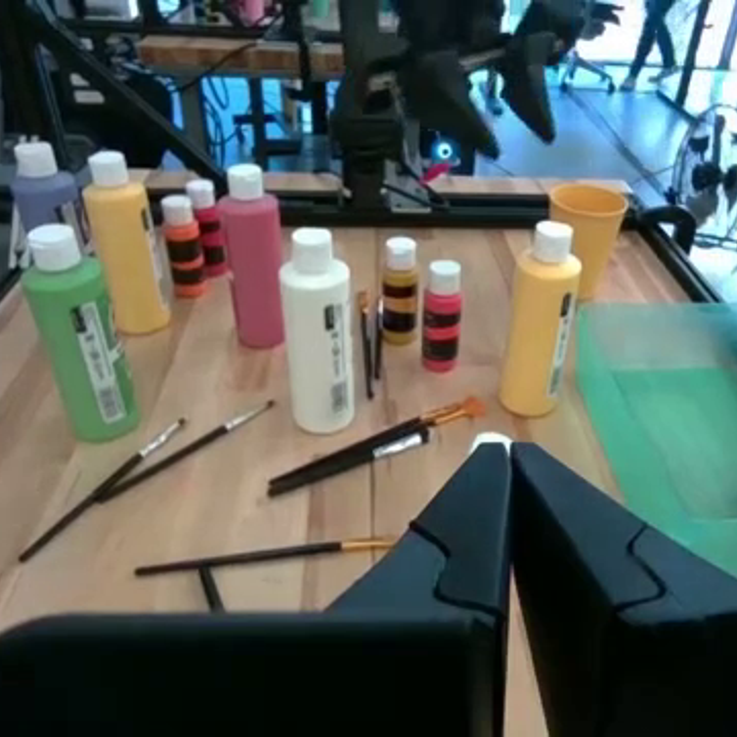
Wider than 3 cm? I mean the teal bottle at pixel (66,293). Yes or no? Yes
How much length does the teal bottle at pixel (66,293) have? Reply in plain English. 16.3 cm.
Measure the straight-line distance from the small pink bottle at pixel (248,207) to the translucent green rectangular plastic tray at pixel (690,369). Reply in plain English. approx 42.4 cm
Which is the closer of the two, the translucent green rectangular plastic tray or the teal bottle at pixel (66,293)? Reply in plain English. Going with the teal bottle.
